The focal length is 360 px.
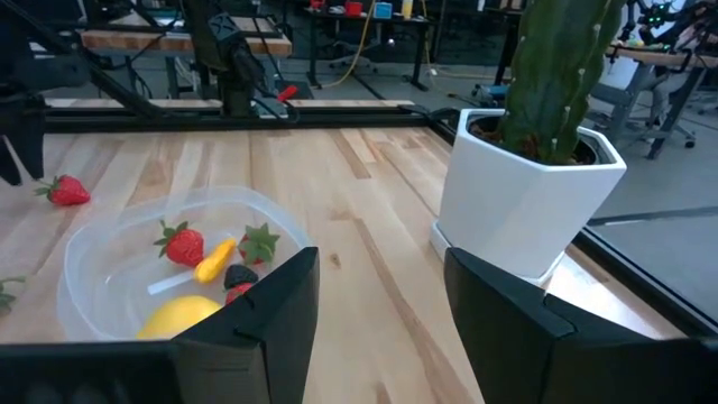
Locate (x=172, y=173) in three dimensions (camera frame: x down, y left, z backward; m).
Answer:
(-0.036, 0.244, -0.478)

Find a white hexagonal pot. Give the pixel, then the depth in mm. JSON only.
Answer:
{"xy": [526, 192], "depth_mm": 273}

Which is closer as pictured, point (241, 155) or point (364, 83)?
point (241, 155)

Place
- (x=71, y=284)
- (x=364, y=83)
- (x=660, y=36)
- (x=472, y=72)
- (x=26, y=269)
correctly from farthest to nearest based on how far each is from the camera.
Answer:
(x=472, y=72) → (x=364, y=83) → (x=660, y=36) → (x=26, y=269) → (x=71, y=284)

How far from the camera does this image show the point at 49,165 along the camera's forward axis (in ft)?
1.537

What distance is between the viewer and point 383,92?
350.1 centimetres

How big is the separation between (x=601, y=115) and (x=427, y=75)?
189.5 cm

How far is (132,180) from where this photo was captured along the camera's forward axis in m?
0.455

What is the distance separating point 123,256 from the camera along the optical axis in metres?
0.321

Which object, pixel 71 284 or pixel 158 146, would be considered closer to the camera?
pixel 71 284

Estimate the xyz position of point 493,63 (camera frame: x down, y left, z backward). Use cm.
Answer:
(-180.7, -177.7, -480.0)

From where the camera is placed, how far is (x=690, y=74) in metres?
2.894

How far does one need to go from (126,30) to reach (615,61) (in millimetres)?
3351

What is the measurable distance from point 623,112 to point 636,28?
69.9 centimetres

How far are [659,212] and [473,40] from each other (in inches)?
125.43

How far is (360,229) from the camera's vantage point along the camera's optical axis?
0.409m

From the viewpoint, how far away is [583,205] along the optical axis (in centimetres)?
28.2

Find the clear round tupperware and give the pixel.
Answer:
(122, 242)

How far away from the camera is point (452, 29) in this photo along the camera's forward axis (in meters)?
4.491
